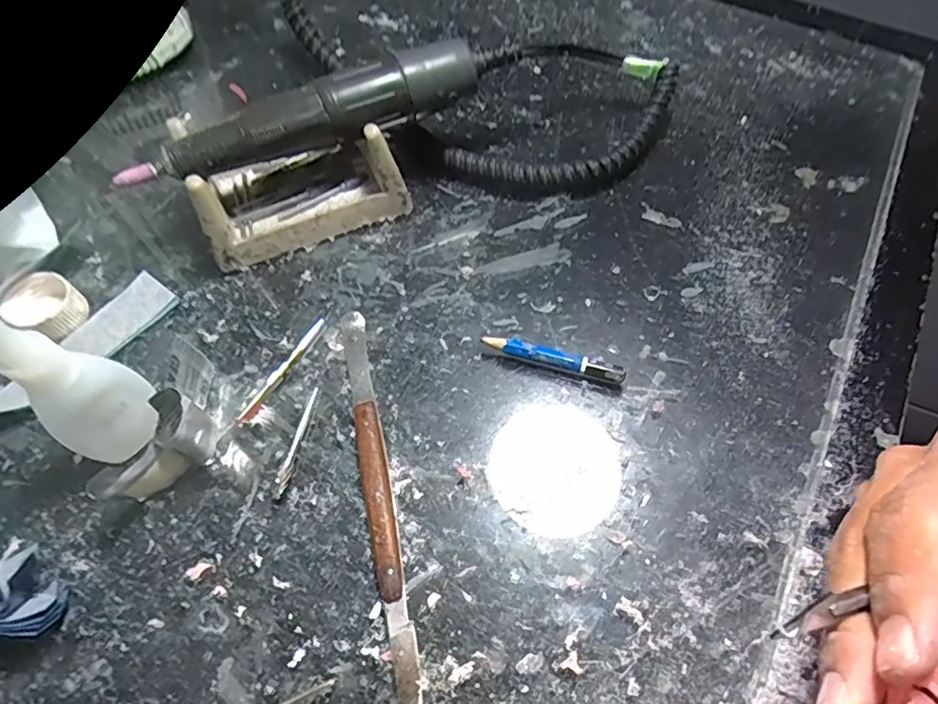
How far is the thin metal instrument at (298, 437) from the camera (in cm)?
23.9
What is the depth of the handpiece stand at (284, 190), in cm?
27.7
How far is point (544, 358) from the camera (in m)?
0.253
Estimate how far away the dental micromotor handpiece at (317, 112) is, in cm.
25.5
